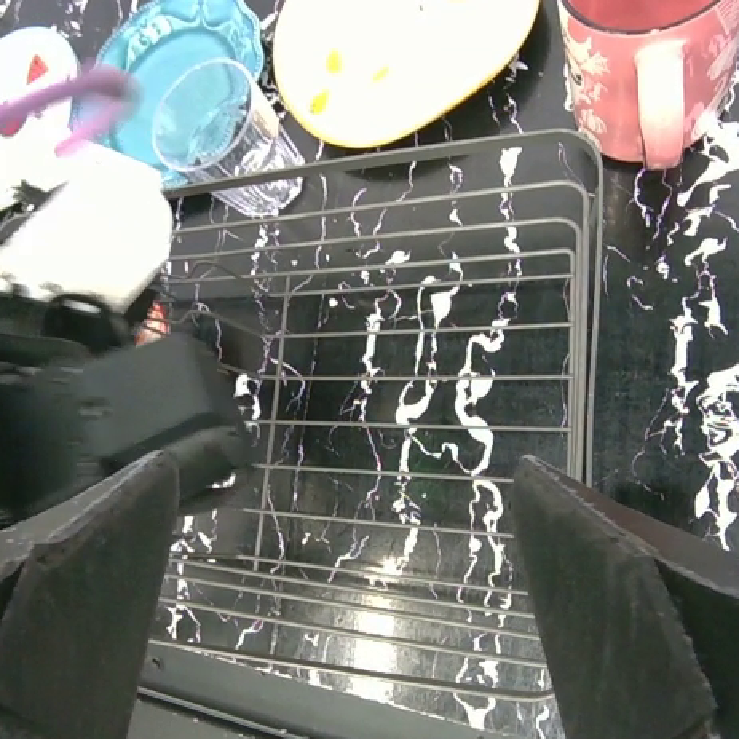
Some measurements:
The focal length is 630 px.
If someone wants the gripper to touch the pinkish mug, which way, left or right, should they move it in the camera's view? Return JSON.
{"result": "right"}
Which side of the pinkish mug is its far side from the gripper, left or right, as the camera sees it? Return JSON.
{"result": "right"}
